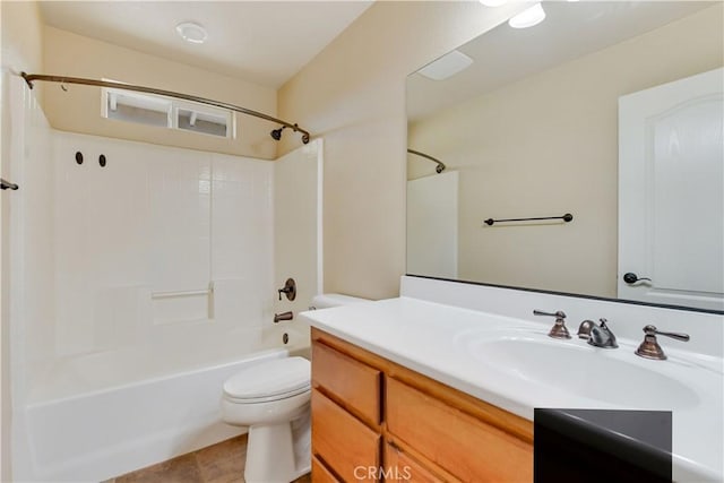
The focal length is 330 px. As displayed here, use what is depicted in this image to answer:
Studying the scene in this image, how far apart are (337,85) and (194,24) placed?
2.95 ft

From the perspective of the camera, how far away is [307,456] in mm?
1674

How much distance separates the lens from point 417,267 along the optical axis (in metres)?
1.50

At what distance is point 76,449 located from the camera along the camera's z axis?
4.97ft

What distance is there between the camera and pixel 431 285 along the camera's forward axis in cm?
140

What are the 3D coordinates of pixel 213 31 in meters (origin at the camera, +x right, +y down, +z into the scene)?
(-0.91, -1.29, 2.00)

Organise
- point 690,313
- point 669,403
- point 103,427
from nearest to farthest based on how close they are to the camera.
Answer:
point 669,403 < point 690,313 < point 103,427

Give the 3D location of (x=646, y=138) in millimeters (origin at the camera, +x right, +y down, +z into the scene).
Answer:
(765, -277, 876)

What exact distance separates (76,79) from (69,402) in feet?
5.33

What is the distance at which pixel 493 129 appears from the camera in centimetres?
126

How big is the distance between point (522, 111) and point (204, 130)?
2.33 metres

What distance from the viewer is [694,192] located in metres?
0.80

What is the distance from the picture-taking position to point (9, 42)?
52.0 inches

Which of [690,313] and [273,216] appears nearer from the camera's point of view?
[690,313]

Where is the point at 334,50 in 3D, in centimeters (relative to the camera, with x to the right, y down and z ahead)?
(-18, -121, 207)

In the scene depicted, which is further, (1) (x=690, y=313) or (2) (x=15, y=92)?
(2) (x=15, y=92)

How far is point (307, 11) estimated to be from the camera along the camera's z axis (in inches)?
71.3

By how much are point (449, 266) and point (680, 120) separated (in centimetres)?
81

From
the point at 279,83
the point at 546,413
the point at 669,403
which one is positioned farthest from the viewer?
the point at 279,83

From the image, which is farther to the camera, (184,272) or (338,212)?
(184,272)

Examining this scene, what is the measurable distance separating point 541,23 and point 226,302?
2.54m

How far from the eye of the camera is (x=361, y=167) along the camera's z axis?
5.96 ft

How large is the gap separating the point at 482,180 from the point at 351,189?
2.65ft
